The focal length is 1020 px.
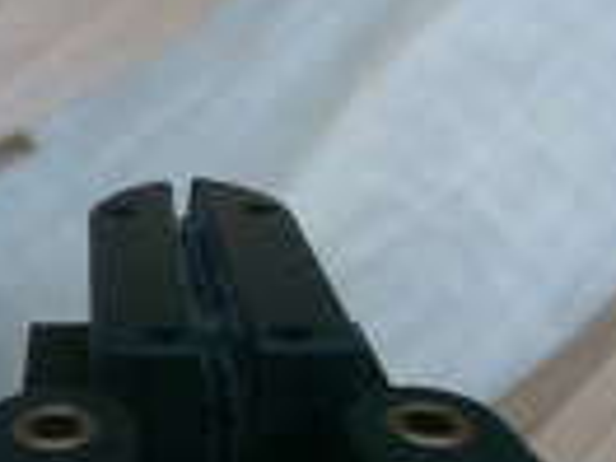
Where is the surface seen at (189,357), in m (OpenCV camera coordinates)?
(-0.010, 0.010, 0.082)

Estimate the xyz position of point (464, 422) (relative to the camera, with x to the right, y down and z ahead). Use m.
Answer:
(0.011, 0.015, 0.079)

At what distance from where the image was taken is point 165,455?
82 mm

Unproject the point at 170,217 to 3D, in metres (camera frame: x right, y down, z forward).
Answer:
(-0.015, -0.002, 0.111)

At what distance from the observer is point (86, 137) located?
0.541ft

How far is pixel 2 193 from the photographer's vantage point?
156mm

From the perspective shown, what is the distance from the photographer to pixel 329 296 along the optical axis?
9.3 cm

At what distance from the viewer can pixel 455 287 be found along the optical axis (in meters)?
0.166

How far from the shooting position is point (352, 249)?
0.165 metres

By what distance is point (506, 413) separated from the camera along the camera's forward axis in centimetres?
15.9

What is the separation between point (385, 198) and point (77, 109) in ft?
0.173

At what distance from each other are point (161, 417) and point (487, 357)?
88mm

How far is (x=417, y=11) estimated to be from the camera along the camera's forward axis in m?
0.188

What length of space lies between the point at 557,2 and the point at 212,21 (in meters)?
0.061

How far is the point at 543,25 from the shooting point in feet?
0.626

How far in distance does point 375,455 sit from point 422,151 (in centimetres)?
10.6
